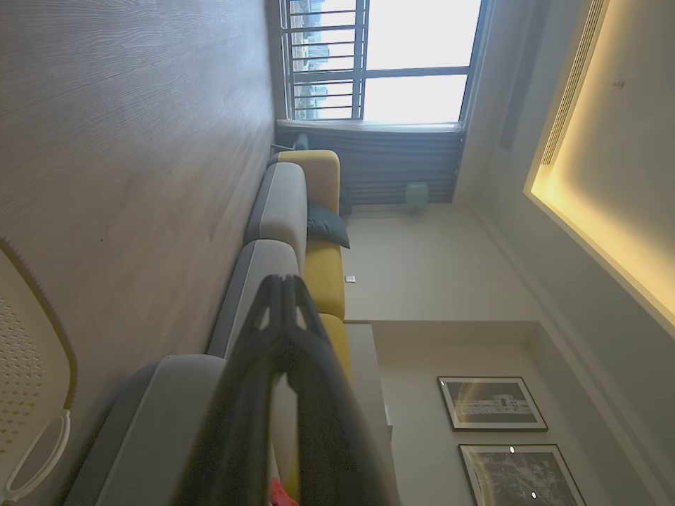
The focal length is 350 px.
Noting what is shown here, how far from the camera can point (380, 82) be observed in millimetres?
4004

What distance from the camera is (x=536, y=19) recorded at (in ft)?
11.346

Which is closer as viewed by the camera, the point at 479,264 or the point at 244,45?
the point at 244,45

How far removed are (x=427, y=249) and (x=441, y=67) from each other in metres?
2.234

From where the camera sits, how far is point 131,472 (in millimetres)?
568

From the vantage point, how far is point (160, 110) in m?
1.001

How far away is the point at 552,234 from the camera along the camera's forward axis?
3147 millimetres

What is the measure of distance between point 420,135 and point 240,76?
219.8 cm

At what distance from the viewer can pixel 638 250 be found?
8.718ft

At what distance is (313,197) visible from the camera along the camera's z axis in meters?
3.093

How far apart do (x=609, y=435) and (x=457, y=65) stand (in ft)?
12.285

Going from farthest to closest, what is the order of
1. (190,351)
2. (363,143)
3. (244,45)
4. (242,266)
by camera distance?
(363,143) > (244,45) > (242,266) > (190,351)

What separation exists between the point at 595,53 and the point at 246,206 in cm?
317.2

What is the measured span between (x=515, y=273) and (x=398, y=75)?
98.76 inches

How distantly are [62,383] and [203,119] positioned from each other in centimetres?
122.5

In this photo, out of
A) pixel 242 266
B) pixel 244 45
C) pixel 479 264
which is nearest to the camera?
pixel 242 266

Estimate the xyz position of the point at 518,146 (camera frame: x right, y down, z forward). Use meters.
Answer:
(1.852, -1.105, 3.739)

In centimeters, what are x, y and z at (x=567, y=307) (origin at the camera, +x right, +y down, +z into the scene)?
(176.0, 41.9, 287.1)

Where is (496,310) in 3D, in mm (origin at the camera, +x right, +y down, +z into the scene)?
(1177, 434, 2753)

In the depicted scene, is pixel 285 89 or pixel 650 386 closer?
pixel 650 386

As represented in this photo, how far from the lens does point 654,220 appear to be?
2.557 metres

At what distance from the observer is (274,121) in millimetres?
3407

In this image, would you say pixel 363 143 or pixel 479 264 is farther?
pixel 363 143
